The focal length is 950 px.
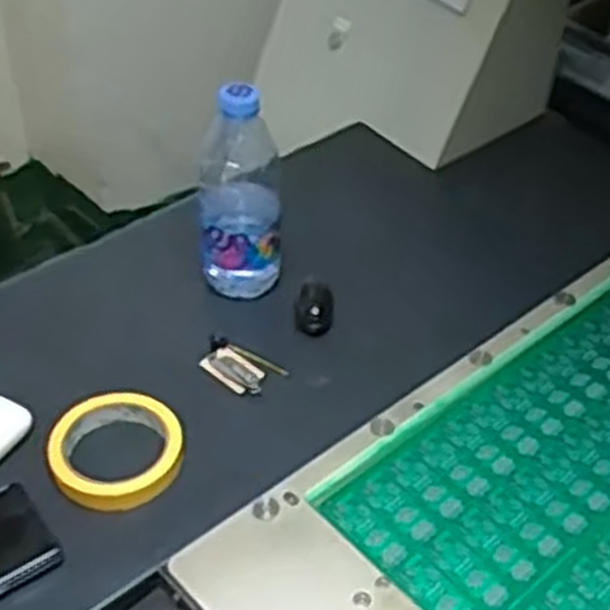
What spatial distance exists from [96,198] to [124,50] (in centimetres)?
27.7

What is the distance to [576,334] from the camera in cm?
84.8

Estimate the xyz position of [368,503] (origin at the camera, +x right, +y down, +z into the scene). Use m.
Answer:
(0.048, 0.151, 0.713)

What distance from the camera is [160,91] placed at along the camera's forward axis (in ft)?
5.858

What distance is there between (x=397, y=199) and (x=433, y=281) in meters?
0.110

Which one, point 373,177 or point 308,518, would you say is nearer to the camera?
point 308,518

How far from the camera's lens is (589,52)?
1266 millimetres

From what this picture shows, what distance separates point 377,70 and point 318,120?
0.337ft

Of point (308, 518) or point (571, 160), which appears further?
point (571, 160)

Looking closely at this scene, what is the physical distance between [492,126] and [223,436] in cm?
51.3

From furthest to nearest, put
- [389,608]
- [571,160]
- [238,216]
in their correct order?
[571,160] → [238,216] → [389,608]

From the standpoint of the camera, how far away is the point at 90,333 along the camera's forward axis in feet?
2.721

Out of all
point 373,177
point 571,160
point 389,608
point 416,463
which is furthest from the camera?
point 571,160

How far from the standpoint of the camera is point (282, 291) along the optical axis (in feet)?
2.899

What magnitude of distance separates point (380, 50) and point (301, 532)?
610 millimetres

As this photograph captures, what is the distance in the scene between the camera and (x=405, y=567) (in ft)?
2.201

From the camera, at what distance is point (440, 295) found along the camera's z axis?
2.955 feet

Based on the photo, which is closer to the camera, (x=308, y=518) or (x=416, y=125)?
(x=308, y=518)

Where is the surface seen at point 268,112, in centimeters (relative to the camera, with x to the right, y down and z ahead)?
(-4.2, -23.2, 119.1)

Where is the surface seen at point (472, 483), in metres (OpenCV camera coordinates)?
(0.130, 0.138, 0.726)

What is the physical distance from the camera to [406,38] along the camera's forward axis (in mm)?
1070

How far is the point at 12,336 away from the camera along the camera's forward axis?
821 millimetres

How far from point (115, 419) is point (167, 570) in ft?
0.463
